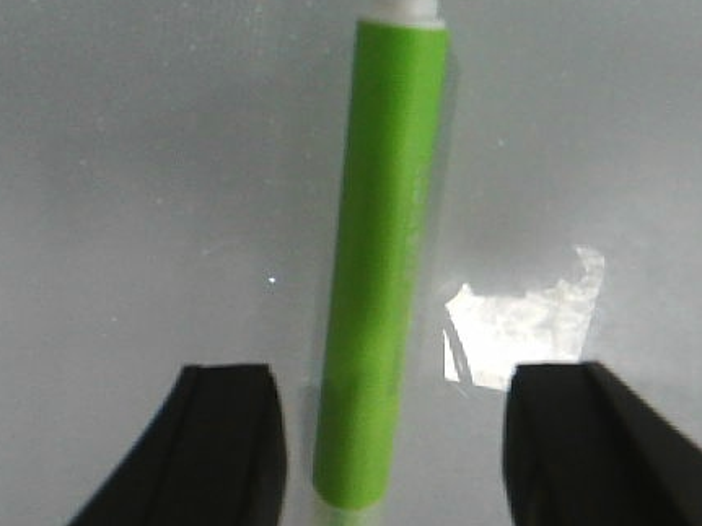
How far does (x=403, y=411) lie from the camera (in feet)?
0.56

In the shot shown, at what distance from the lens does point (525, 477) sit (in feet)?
0.34

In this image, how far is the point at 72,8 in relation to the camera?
0.478 ft

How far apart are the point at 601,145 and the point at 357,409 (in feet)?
0.22

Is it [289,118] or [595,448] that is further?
[289,118]

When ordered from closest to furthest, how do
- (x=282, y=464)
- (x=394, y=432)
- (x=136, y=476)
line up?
(x=136, y=476) → (x=282, y=464) → (x=394, y=432)

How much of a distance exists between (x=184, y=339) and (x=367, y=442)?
4.3 centimetres

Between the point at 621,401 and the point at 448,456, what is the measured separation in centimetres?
7.6

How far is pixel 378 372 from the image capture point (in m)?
0.15

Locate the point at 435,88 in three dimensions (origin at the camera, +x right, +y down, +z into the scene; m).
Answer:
(0.015, -0.030, 0.136)

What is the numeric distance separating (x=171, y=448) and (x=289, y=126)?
0.242ft

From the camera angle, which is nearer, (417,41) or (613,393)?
(613,393)

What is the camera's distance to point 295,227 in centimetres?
15.7

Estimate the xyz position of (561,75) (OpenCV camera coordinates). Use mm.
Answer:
(39, -34, 145)

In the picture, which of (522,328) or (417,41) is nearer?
(417,41)

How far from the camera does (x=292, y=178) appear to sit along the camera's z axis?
0.505ft

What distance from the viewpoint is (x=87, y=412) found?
0.17m

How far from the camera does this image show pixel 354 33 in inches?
5.69

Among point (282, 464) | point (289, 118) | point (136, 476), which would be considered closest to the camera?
point (136, 476)

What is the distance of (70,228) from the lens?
0.522 ft

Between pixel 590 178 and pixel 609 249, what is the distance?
0.01 metres

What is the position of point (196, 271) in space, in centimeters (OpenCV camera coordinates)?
(-3.1, 0.2, 16.1)

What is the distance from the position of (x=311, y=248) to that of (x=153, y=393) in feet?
0.15
